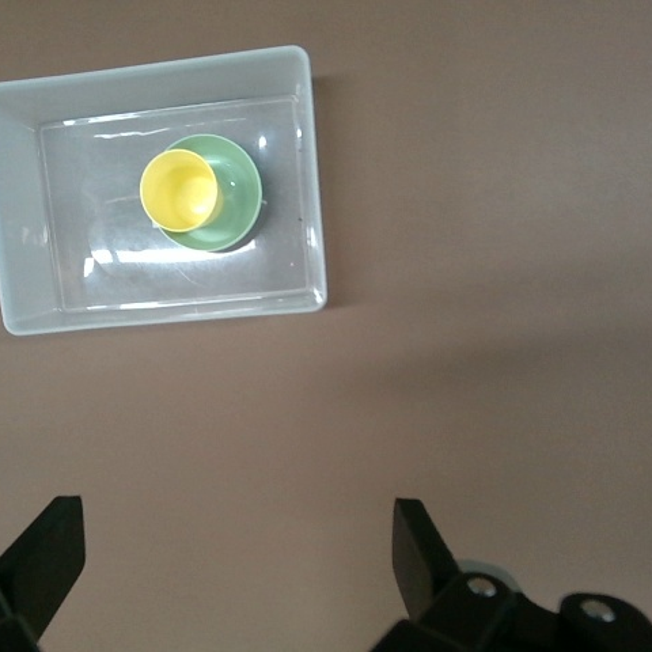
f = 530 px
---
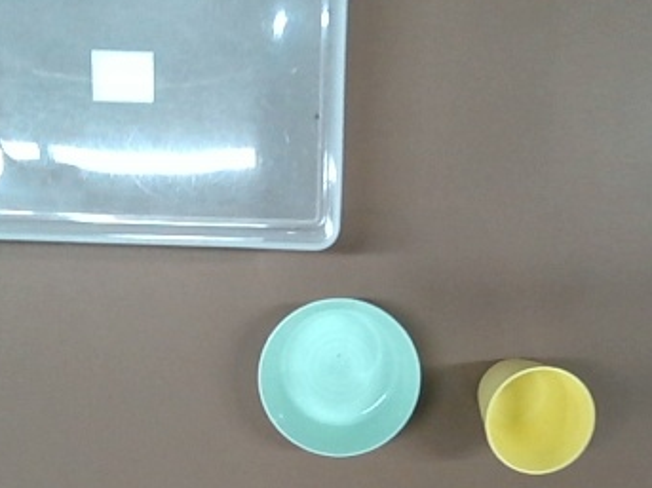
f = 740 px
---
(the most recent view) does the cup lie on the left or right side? Right.
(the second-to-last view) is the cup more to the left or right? Left.
